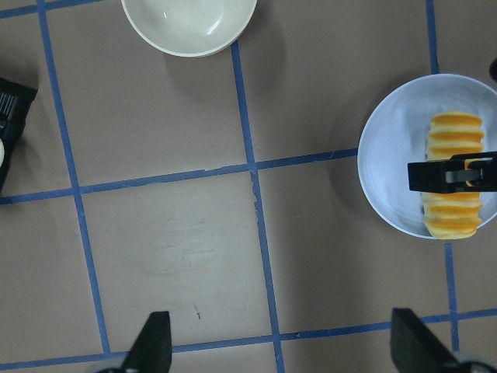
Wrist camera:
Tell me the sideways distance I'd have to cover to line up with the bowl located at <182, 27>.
Left by 9.9cm
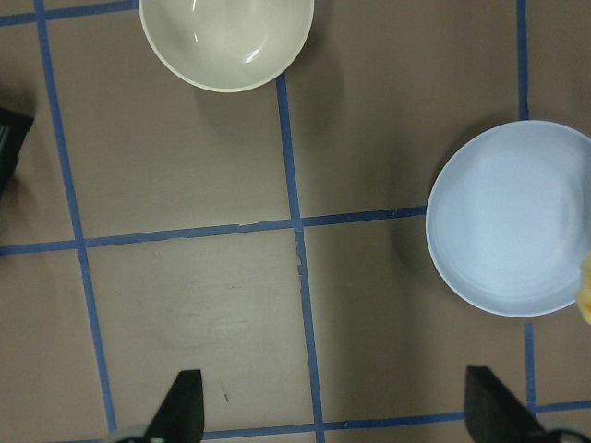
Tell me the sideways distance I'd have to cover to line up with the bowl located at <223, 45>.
Left by 9.0cm
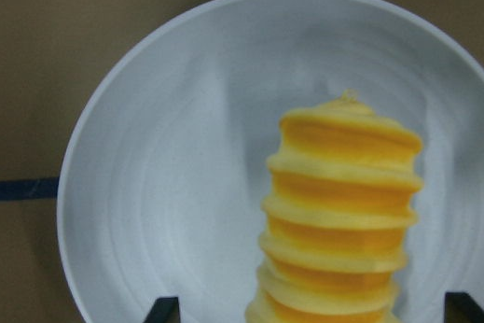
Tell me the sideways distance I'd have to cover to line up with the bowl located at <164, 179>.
Left by 6.7cm
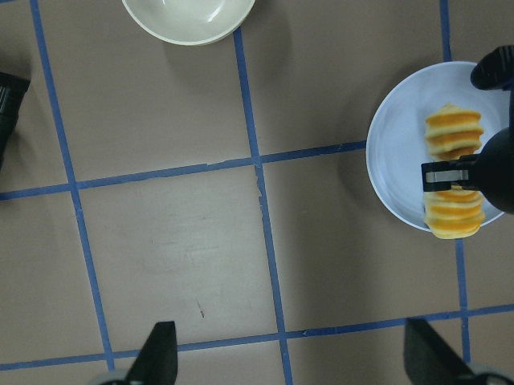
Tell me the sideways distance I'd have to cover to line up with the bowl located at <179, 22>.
Left by 10.6cm
